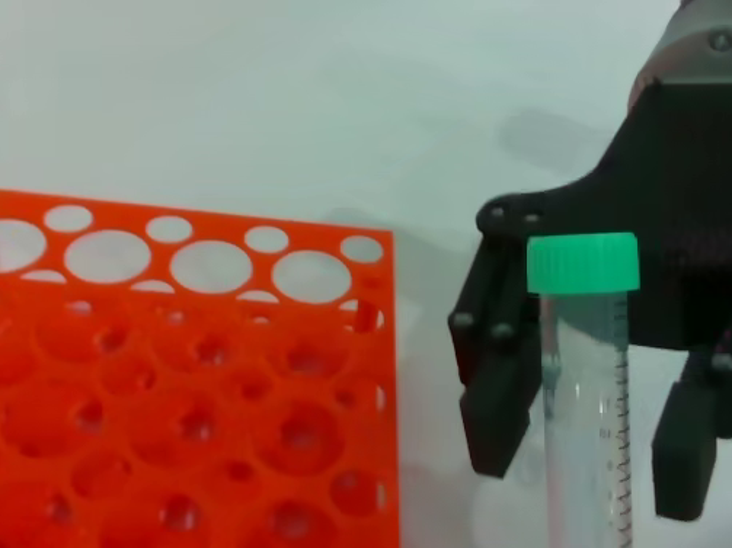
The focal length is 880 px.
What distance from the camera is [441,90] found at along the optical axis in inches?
19.53

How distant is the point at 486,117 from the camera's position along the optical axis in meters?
0.48

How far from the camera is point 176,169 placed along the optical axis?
1.354 ft

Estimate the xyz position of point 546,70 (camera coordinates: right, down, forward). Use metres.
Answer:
(0.107, -0.121, 0.528)

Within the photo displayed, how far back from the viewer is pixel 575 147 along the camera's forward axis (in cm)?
47.0

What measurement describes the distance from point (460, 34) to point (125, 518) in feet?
1.28

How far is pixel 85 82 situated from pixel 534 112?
0.24 m

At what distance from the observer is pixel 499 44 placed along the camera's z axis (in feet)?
1.78

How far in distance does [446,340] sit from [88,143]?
19.4 cm

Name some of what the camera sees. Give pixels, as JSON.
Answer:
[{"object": "tube", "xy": [585, 406]}]

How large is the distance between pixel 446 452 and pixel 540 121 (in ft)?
0.77

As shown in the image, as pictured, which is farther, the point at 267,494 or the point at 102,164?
the point at 102,164

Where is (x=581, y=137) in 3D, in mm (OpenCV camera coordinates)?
(116, -74, 478)

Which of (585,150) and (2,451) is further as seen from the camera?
(585,150)

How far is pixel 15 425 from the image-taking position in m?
0.27

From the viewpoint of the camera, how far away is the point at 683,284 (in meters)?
0.22

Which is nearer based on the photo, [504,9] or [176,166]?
[176,166]

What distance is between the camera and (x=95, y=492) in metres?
0.25
